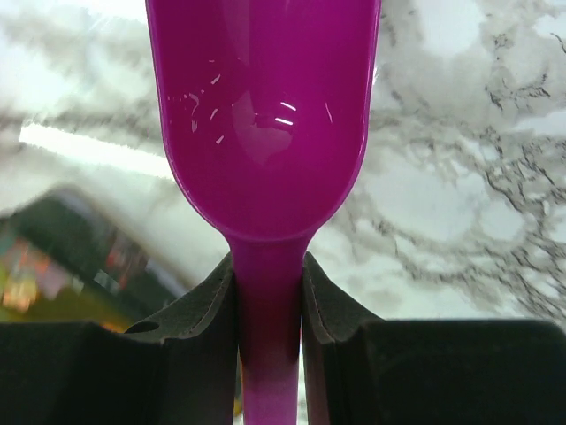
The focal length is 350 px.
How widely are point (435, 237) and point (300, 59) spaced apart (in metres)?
0.17

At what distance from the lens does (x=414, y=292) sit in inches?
9.38

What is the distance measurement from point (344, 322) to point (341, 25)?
0.07m

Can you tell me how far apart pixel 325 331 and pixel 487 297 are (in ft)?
0.72

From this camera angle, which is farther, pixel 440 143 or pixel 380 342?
pixel 440 143

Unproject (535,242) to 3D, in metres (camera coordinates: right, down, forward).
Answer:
(0.163, 0.018, 0.223)

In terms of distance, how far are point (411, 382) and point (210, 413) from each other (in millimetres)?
65

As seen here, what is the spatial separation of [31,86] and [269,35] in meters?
0.17

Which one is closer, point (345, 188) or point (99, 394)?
point (99, 394)

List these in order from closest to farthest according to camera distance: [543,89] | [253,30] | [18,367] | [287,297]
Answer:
[18,367]
[253,30]
[287,297]
[543,89]

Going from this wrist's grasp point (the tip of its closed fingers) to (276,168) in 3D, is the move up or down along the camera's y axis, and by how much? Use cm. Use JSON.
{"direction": "up", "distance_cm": 3.2}

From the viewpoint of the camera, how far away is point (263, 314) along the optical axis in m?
0.11

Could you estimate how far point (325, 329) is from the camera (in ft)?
0.23

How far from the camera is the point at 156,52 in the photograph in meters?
0.09

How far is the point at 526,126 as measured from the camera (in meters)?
0.19

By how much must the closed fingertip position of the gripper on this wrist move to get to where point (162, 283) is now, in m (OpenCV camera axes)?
(-0.070, 0.023, 0.065)

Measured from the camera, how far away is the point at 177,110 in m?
0.09

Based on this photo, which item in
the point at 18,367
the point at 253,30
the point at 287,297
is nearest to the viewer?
the point at 18,367

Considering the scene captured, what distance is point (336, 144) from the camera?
0.10 metres

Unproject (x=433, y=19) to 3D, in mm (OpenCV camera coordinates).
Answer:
(74, -98, 172)

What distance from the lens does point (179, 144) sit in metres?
0.10

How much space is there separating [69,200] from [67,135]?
0.121 ft

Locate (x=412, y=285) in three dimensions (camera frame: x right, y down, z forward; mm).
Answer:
(87, 48, 236)

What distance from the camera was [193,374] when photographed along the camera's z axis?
6.5 centimetres

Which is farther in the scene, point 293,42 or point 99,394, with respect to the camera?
point 293,42

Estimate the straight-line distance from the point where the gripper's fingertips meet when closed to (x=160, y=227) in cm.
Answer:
9.8

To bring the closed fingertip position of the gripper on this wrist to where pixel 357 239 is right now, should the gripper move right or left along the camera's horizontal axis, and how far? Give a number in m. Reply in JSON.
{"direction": "right", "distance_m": 0.052}
